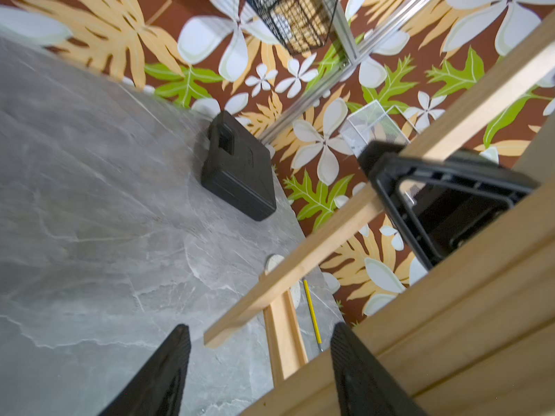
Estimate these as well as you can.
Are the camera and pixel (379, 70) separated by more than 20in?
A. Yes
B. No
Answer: A
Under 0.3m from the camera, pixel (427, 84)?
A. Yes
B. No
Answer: B
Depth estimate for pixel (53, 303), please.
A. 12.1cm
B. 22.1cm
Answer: B
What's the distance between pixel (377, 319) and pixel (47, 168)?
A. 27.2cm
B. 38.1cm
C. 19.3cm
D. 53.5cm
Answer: B
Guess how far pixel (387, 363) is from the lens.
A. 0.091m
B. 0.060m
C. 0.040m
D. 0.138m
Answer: A
